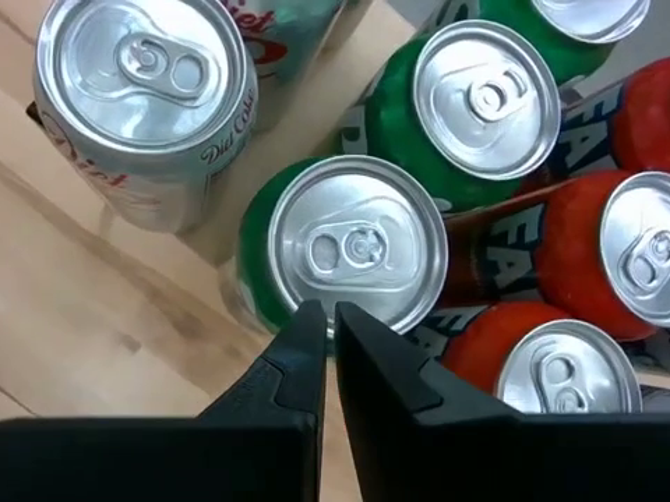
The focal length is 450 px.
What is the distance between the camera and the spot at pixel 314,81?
Approx. 10.4in

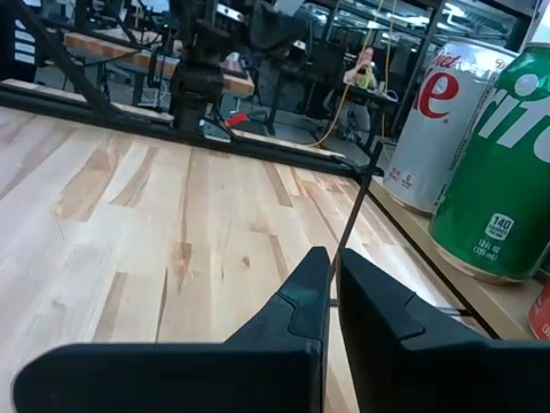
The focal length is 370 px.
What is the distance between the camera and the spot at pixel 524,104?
Approx. 6.9in

